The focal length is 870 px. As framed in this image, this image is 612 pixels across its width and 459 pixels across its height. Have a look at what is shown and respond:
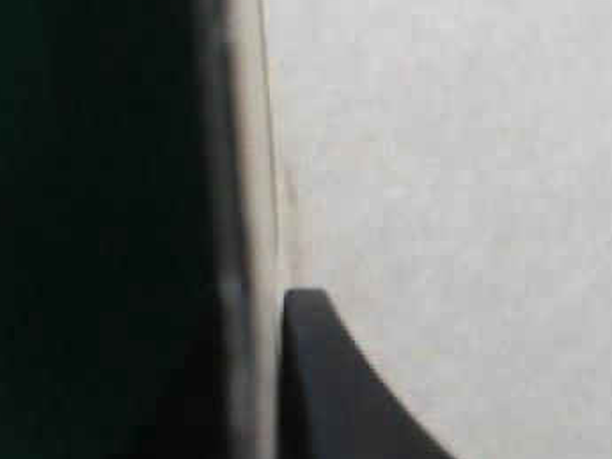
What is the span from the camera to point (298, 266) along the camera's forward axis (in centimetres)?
15.6

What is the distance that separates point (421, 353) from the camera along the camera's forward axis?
0.175 m

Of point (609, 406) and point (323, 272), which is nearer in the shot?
point (323, 272)

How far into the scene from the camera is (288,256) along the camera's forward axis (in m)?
0.154

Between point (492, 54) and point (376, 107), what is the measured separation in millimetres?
27

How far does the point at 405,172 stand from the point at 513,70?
0.030 m

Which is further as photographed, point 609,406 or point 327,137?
point 609,406

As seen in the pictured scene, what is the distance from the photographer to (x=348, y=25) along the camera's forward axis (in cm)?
14.6

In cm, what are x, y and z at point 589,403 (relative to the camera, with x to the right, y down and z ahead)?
(6.2, 3.7, 20.3)

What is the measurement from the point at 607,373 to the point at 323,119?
0.317 ft

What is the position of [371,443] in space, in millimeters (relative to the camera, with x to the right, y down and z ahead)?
(6, 19, 82)

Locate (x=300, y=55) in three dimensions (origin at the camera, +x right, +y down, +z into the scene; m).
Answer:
(-0.001, -0.029, 0.143)

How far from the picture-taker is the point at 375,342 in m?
0.169

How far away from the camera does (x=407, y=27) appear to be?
15.2 centimetres

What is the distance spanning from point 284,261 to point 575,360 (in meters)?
0.078

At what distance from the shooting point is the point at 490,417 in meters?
0.189

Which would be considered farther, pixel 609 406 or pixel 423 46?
pixel 609 406

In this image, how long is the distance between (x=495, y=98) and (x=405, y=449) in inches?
3.91

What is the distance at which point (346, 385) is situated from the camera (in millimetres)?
93

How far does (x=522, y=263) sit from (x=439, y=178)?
1.16 inches

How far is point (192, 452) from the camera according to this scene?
3.19 inches
